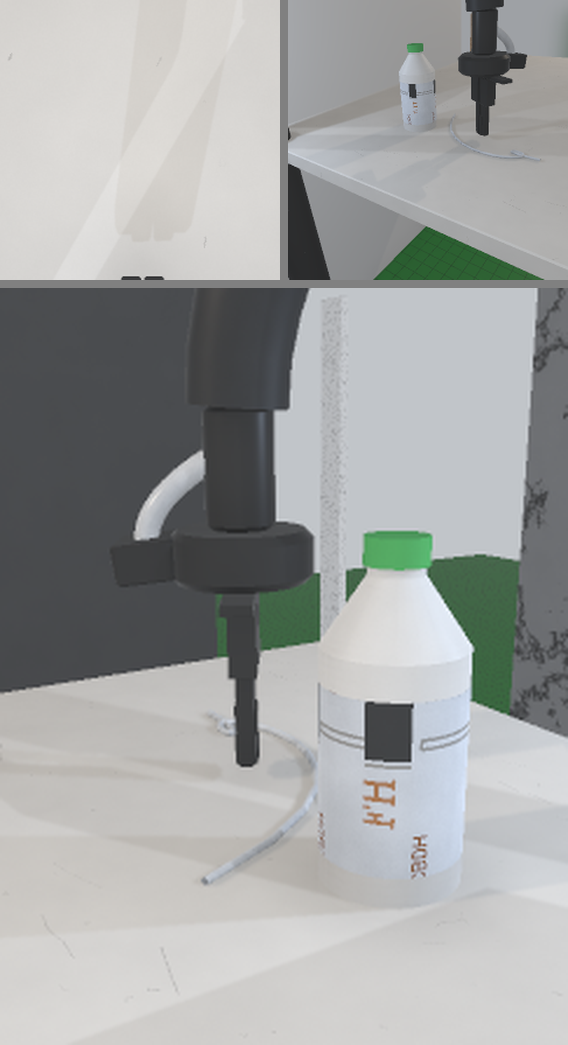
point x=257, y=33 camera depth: 0.124 m
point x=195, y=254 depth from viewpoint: 0.121 m
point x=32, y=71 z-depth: 0.123 m
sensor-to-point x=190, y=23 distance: 0.124 m
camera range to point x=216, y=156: 0.122 m
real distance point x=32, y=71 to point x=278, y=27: 0.092 m
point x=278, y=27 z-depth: 0.124 m
